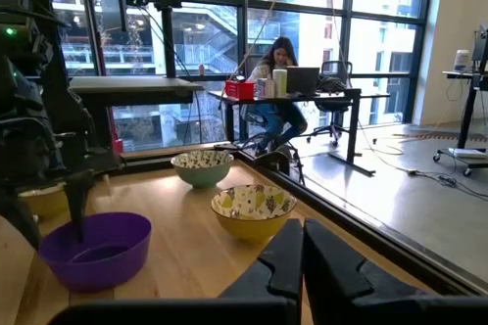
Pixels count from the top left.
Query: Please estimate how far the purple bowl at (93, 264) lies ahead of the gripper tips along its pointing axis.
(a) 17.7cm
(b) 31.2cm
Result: a
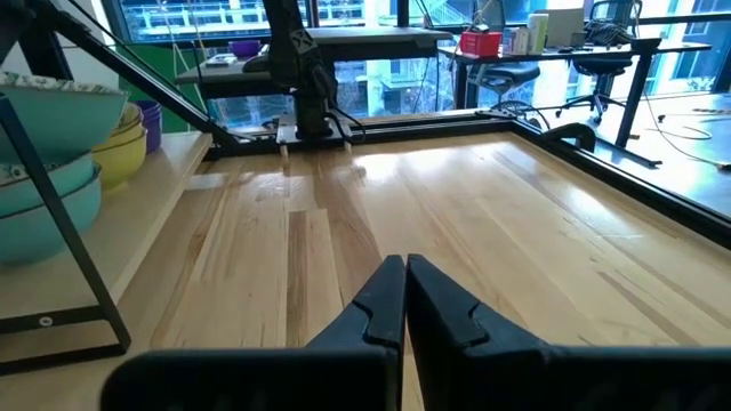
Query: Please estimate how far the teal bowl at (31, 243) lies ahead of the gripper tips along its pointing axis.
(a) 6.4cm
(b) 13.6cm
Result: b
